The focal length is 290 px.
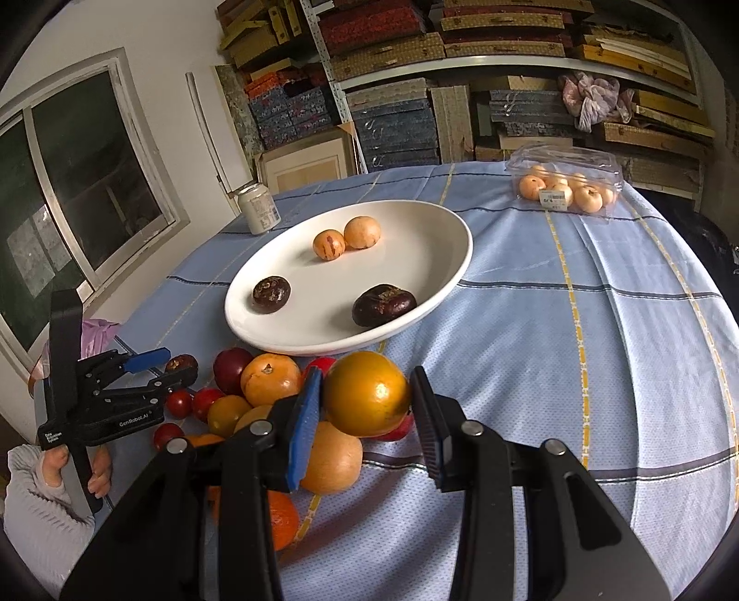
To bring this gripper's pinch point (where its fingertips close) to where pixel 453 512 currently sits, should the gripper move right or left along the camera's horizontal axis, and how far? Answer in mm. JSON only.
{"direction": "right", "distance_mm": 44}

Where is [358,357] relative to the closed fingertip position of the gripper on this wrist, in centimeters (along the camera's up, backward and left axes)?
(1.6, 1.8, 0.4)

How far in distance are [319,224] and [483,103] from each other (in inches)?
45.96

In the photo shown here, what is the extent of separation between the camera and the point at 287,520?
109mm

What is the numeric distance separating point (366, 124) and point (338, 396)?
1412mm

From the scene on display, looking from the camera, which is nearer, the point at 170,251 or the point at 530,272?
the point at 530,272

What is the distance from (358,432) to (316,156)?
1.436 m

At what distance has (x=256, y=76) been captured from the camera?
3.891 ft

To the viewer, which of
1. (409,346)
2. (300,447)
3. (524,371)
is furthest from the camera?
(409,346)

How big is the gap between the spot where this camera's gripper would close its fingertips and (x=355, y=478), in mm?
60

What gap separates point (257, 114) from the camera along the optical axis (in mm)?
1352

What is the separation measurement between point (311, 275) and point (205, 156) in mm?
1425

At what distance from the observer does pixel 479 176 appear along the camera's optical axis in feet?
1.459

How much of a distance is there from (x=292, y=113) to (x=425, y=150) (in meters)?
0.786

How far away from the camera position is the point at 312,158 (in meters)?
1.289

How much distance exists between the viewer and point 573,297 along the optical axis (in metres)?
0.194

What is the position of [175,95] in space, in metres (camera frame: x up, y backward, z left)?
(1.092, -0.923, 0.996)

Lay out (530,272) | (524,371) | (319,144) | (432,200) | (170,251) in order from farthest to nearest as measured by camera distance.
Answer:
1. (319,144)
2. (170,251)
3. (432,200)
4. (530,272)
5. (524,371)

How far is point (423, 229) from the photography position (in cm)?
31.0

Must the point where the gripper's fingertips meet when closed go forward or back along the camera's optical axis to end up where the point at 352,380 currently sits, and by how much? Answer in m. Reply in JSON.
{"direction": "back", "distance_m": 0.027}

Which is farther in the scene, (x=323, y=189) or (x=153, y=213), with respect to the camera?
(x=153, y=213)

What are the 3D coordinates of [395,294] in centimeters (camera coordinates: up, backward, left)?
(0.7, -21.4, -2.2)

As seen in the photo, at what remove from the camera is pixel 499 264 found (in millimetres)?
253

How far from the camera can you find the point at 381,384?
0.334 ft

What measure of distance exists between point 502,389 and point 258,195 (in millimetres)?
479

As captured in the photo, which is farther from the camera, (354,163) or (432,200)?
(354,163)

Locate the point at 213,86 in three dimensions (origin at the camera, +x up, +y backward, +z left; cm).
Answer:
(122.6, -106.9, 85.7)
